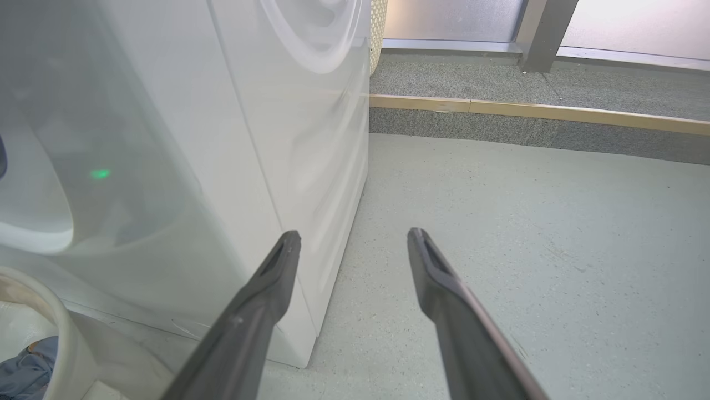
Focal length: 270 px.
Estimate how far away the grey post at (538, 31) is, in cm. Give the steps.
Physical size ≈ 13.6 cm
Edge pixels: (519, 25), (562, 39)
Size in the image = √((562 - 519)² + (39 - 25)²) = 45 px
Distance from the camera = focal length · physical size / size in the image = 270 · 13.6 / 45 = 81.6 cm
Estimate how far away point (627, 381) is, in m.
0.370
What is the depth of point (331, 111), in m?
0.318
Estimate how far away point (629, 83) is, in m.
0.799
